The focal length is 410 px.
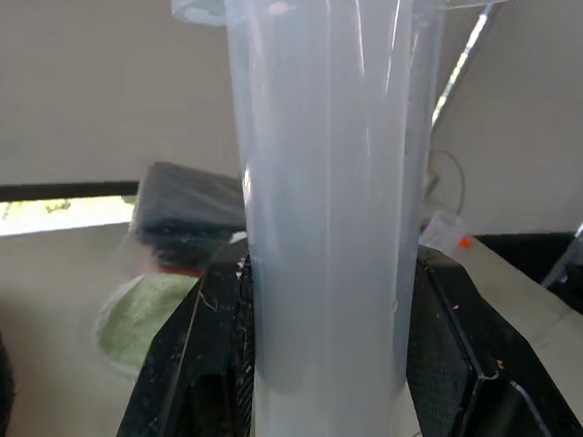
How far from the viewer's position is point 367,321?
3.00 inches

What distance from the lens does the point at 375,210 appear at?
0.229ft

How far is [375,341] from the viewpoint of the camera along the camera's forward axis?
3.07 inches

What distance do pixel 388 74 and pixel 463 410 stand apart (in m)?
0.053

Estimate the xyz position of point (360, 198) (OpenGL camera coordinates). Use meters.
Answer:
(0.012, 0.003, -0.069)

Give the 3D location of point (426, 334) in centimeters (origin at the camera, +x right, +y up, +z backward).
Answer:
(2.4, -2.1, -7.4)

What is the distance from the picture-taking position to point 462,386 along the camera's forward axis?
62mm

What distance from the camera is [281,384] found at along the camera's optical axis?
85 mm

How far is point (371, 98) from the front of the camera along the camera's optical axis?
65mm

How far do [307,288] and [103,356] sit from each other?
14.14 inches

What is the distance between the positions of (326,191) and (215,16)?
0.042m

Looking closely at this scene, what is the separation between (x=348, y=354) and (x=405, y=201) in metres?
0.031

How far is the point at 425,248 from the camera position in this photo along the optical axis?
84mm

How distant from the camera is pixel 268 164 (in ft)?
0.237

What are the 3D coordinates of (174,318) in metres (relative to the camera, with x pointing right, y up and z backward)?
(-0.019, -0.017, -0.068)

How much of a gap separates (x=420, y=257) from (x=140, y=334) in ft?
1.152

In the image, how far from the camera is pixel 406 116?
0.217 feet
